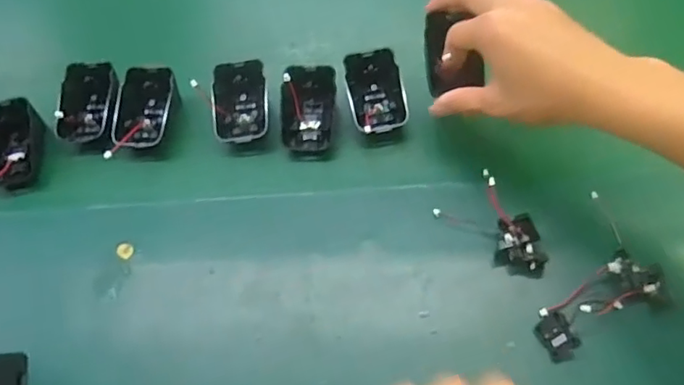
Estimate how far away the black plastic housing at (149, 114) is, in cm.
46.7
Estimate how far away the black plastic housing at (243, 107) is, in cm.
46.4
